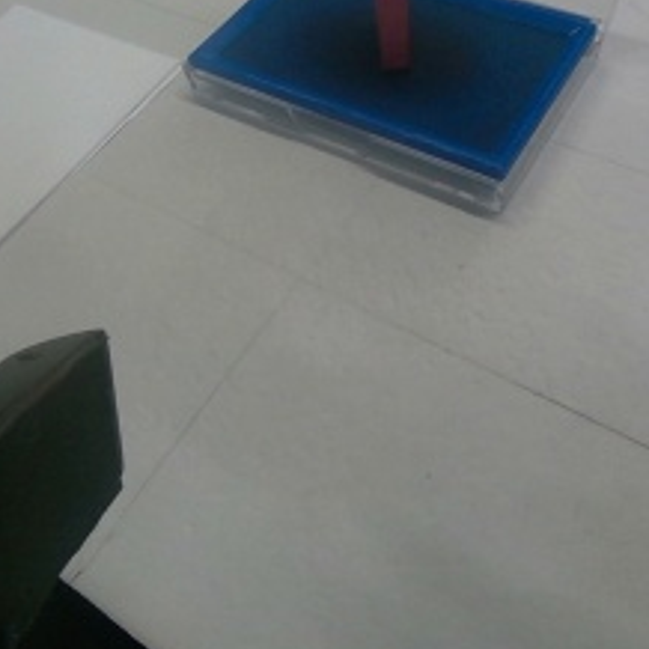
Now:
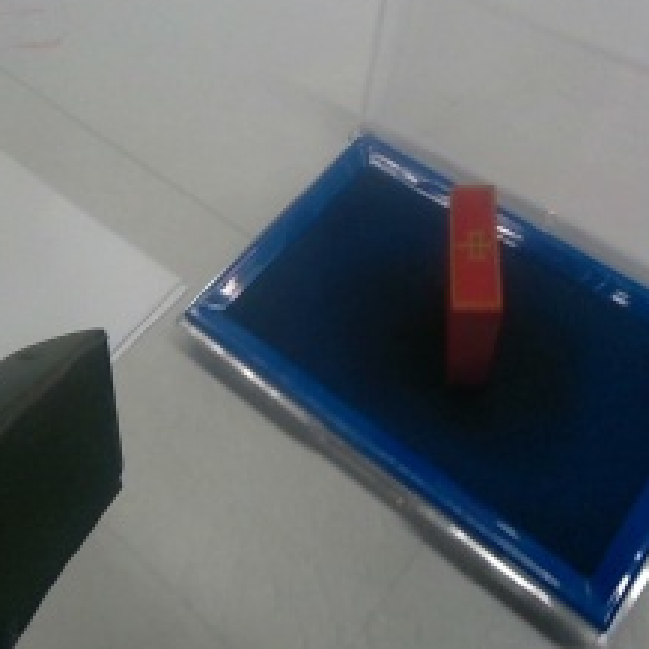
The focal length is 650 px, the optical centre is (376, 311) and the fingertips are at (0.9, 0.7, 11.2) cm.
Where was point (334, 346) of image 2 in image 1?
[302, 62]
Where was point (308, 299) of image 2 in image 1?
[279, 41]
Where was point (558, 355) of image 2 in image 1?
[458, 47]
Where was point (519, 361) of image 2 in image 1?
[432, 54]
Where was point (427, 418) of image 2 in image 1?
[372, 90]
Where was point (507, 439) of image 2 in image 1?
[428, 93]
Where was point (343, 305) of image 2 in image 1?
[305, 40]
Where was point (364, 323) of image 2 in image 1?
[321, 47]
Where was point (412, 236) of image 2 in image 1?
out of view
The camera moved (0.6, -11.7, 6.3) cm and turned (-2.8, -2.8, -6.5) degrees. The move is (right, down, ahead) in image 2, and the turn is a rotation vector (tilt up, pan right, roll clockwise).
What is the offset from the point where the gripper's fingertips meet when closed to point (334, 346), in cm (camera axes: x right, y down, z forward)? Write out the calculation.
In image 1: (302, 62)
Lens distortion: small
Corrected for the turn = (302, 62) rotated by (2.8, 2.8, 6.5) degrees = (364, 21)
Disparity in y = 21 − 346 = -325 px
Pixels from centre = 21 − 311 = -290 px
Depth = (focal length × move down − pixels from centre × move ahead) ÷ disparity = (650 × (-11.7) − (-290) × 6.3) ÷ (-325) = (-7605 − (-1827)) ÷ (-325) = -5778 ÷ (-325) = 17.8 cm
Right of the camera = (x − centre x) × depth ÷ focal length = (334 − 376) × 17.8 ÷ 650 = -1.2 cm
Down from the camera = (y − centre y) × depth ÷ focal length = (346 − 311) × 17.8 ÷ 650 = 1.0 cm
From the fingertips = (right, down, depth) − fingertips = (-1.2, 1.0, 17.8) − (0.9, 0.7, 11.2) = (-2.1, 0.3, 6.6) cm
Between the fingers? no
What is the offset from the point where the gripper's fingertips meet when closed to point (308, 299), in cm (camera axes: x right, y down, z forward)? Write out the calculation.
In image 1: (279, 41)
Lens distortion: small
Corrected for the turn = (279, 41) rotated by (2.8, 2.8, 6.5) degrees = (343, -3)
Disparity in y = -3 − 299 = -302 px
Pixels from centre = -3 − 311 = -314 px
Depth = (focal length × move down − pixels from centre × move ahead) ÷ disparity = (650 × (-11.7) − (-314) × 6.3) ÷ (-302) = (-7605 − (-1978.2)) ÷ (-302) = -5626.8 ÷ (-302) = 18.6 cm
Right of the camera = (x − centre x) × depth ÷ focal length = (308 − 376) × 18.6 ÷ 650 = -1.9 cm
Down from the camera = (y − centre y) × depth ÷ focal length = (299 − 311) × 18.6 ÷ 650 = -0.3 cm
From the fingertips = (right, down, depth) − fingertips = (-1.9, -0.3, 18.6) − (0.9, 0.7, 11.2) = (-2.8, -1.0, 7.4) cm
Between the fingers? no
